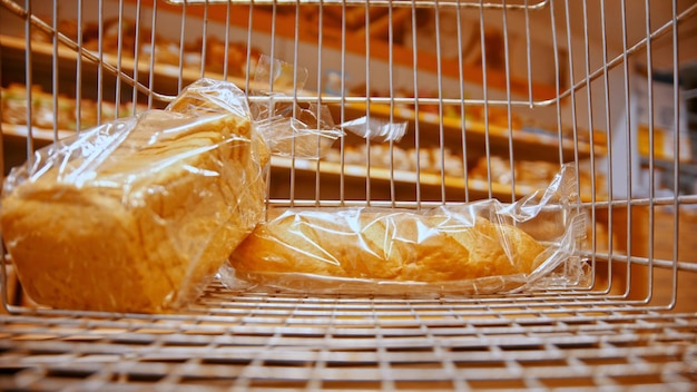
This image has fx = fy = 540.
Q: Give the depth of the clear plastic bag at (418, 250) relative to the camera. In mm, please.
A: Around 424 millimetres.
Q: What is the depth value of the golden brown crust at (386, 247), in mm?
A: It's roughly 426 millimetres from the lens.
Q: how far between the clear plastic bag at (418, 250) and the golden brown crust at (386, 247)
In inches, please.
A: I get 1.0 inches.
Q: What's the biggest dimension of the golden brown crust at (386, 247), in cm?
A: I'd say 24.0 centimetres.
